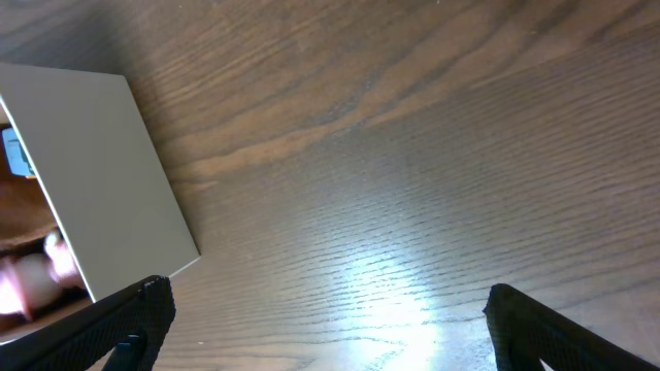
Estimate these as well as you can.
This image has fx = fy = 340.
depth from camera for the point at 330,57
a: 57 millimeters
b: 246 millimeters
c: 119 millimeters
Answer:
b
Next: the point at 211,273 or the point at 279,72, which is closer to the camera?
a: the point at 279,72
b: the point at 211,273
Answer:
a
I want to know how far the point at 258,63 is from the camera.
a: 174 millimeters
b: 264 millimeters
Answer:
b
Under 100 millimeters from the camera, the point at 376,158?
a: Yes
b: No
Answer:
b
